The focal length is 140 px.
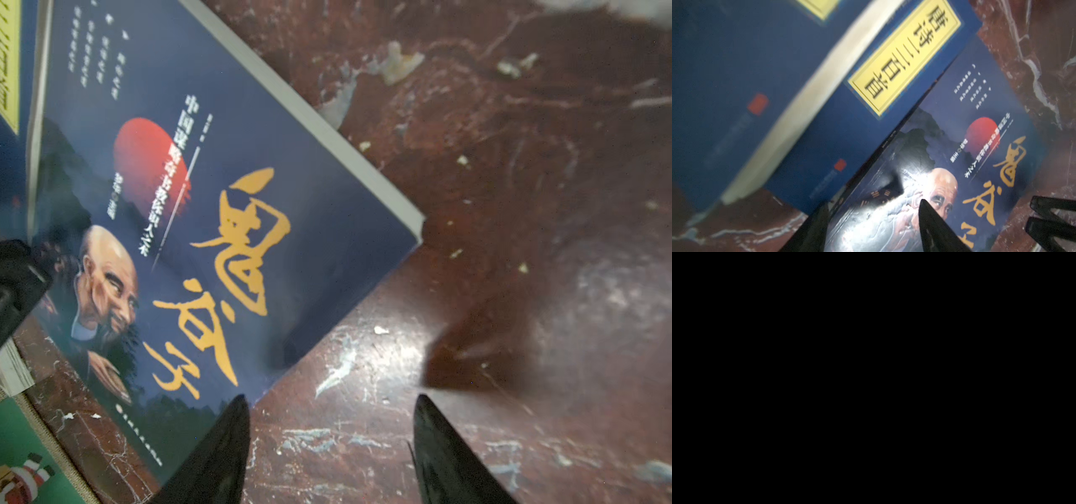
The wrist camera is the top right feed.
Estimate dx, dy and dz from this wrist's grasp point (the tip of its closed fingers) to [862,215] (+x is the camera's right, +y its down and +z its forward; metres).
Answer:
(-0.008, 0.008, 0.003)

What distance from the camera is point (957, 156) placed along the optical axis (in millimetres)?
115

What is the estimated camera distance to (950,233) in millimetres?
66

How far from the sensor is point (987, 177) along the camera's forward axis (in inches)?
5.01

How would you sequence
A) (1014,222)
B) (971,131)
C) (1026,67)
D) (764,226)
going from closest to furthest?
(764,226)
(971,131)
(1026,67)
(1014,222)

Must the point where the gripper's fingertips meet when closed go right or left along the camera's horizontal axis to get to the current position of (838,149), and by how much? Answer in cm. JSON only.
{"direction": "left", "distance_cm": 2.2}

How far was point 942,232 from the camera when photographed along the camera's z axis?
66mm

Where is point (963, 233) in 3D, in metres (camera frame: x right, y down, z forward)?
(0.080, 0.090, 0.125)

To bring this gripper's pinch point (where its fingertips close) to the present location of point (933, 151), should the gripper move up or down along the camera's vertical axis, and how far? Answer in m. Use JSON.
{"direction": "up", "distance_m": 0.032}

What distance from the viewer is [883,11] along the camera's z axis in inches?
2.95

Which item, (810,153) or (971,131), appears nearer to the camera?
(810,153)

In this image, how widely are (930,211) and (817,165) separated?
7.1 centimetres

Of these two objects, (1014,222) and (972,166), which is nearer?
(972,166)

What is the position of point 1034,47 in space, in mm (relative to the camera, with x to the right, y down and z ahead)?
(174, -79, 152)

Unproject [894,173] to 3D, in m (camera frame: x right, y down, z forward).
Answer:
(0.015, 0.032, 0.102)

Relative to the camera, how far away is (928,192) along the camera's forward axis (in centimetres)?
11.1

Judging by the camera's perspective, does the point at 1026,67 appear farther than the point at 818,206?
Yes

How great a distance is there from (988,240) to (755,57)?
0.220 metres

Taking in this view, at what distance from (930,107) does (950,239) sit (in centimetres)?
7.4

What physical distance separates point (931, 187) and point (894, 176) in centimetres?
3.4

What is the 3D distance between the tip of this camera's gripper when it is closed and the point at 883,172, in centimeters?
2.1

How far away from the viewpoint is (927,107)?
4.13 inches

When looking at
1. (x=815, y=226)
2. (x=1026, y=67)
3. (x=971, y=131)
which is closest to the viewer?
(x=815, y=226)

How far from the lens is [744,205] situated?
0.297ft

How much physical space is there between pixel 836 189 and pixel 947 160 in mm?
87

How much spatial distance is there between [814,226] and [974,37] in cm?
16.4

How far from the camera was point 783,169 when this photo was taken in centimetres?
8.4
